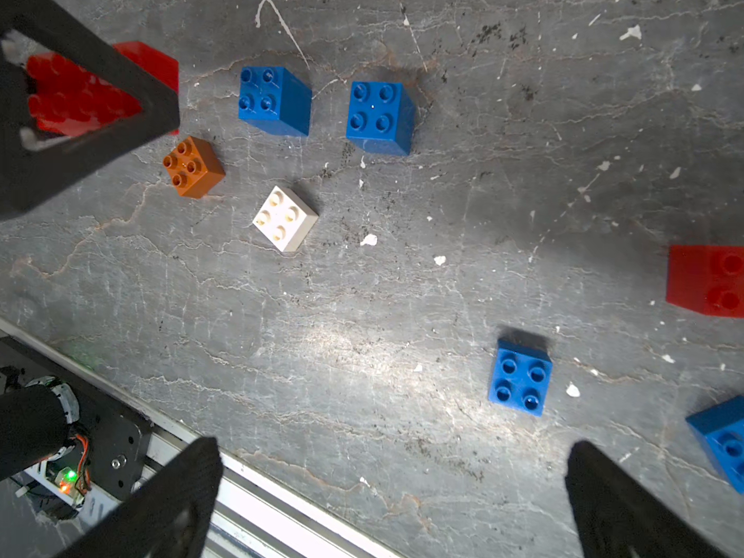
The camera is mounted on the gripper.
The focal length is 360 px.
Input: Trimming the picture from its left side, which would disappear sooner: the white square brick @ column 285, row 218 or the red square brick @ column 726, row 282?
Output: the white square brick
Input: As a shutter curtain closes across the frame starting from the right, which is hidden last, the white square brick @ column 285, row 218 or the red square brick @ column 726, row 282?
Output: the white square brick
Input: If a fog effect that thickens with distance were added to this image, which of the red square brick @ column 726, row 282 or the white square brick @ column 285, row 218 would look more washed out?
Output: the white square brick
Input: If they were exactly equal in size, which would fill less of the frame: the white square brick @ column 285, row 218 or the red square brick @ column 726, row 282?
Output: the white square brick
